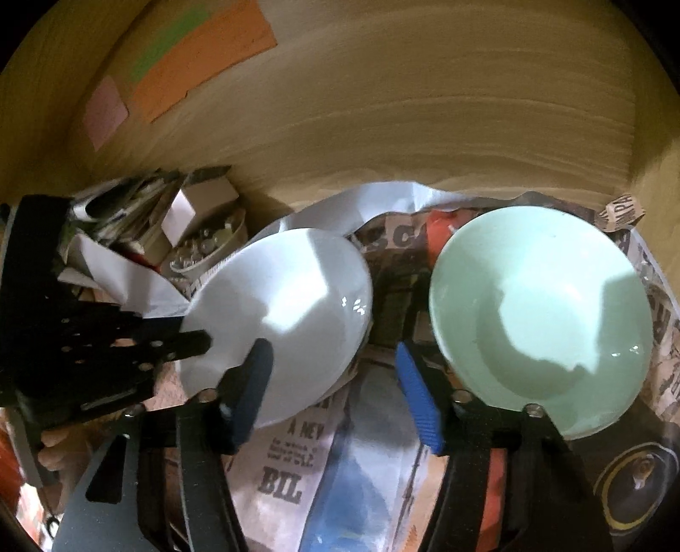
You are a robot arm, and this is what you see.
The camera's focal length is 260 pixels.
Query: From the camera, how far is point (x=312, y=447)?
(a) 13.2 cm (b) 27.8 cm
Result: (a)
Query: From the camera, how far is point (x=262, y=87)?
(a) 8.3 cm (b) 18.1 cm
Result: (b)
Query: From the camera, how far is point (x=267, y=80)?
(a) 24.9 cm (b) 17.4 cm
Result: (b)
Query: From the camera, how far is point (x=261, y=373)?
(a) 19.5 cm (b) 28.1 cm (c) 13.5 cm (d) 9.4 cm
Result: (d)
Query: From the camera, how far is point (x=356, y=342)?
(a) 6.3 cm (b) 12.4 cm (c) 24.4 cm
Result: (b)
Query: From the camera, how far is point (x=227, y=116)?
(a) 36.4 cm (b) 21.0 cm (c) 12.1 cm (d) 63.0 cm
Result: (b)
